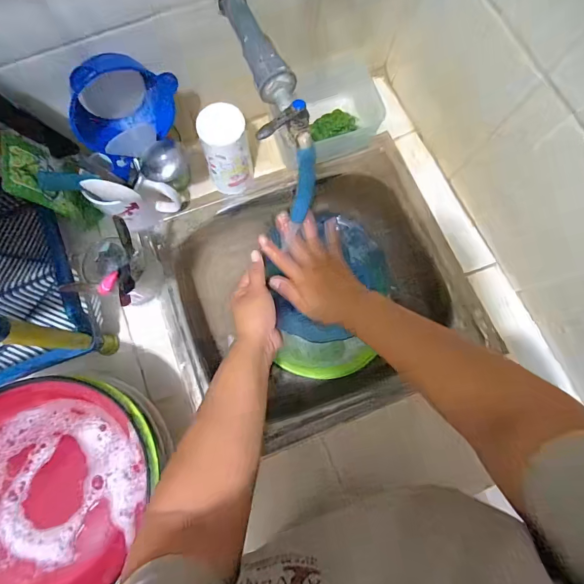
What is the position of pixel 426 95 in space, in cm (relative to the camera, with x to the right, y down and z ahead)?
(20.8, -30.7, 56.1)

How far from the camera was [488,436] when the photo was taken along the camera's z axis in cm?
33.9

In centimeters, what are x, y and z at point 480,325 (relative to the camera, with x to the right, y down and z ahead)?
(27.5, 4.7, 55.3)

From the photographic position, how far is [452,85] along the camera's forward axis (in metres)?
0.51

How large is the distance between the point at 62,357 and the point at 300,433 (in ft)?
1.05

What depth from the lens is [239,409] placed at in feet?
1.20

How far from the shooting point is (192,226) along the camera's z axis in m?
0.57

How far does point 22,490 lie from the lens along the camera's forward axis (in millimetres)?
380

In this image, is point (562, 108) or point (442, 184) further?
point (442, 184)

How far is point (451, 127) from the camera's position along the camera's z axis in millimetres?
543

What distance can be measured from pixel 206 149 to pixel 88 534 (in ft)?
1.50

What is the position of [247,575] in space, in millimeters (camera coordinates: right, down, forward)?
(-33, 205, 281)

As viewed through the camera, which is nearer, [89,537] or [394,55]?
[89,537]

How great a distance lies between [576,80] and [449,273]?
281mm

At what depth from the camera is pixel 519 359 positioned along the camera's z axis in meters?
0.55

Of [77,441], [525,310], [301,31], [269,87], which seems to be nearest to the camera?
[269,87]

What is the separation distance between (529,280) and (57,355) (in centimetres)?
63.0

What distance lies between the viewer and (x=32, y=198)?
0.41 m

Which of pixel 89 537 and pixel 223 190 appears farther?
pixel 223 190

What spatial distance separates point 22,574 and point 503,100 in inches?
28.20

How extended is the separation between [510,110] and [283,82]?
0.28m

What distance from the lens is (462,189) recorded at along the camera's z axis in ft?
1.88

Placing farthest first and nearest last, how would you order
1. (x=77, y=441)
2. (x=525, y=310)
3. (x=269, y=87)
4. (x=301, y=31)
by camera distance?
(x=525, y=310)
(x=301, y=31)
(x=77, y=441)
(x=269, y=87)
